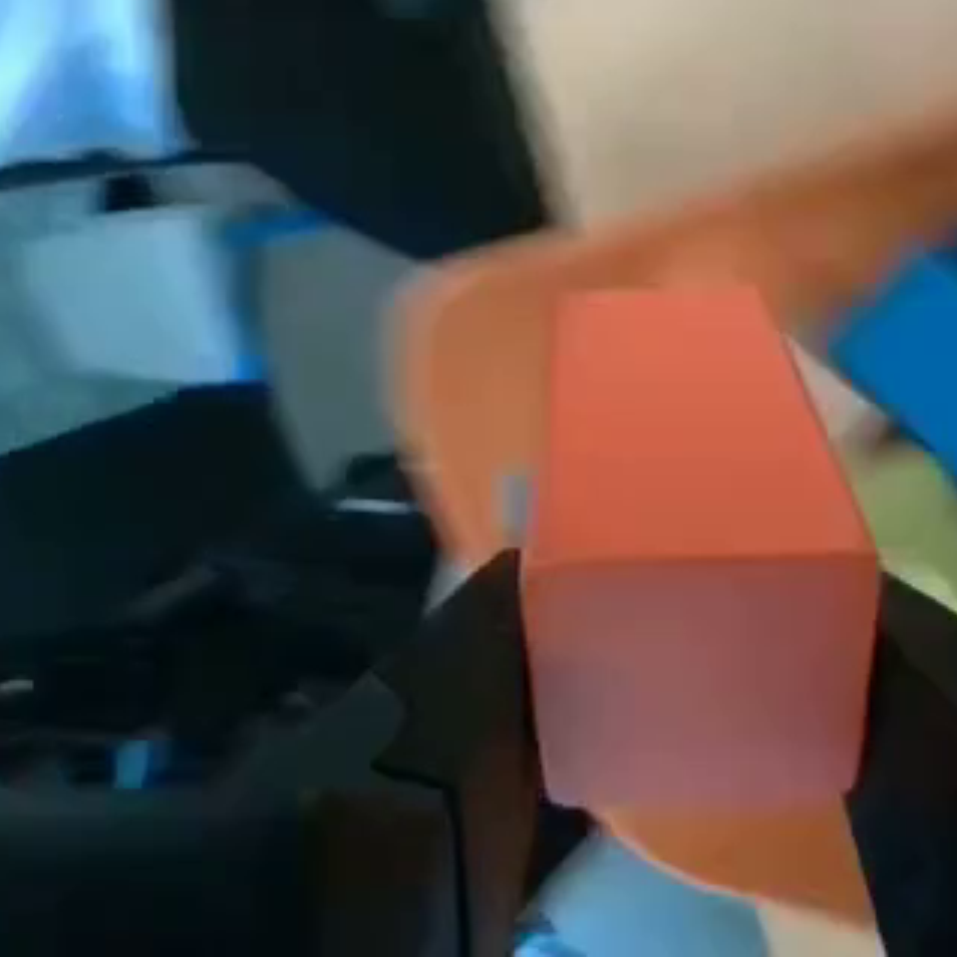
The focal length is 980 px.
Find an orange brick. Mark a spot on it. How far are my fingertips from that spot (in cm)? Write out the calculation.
Where the fingertips would meet: at (686, 588), depth ~ 10.9 cm
Orange brick: at (696, 552), depth ~ 8.0 cm
Forward = object depth - fingertip depth = 8.0 - 10.9 = -2.9 cm
Right of the fingertips ~ -0.2 cm
Down from the fingertips ~ -0.8 cm
Distance = sqrt(forward**2 + right**2 + down**2) = sqrt((-2.9)**2 + (-0.2)**2 + (-0.8)**2) = 3.0 cm
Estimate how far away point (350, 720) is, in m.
0.068
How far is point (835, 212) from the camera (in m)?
0.214
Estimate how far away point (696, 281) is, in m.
0.245
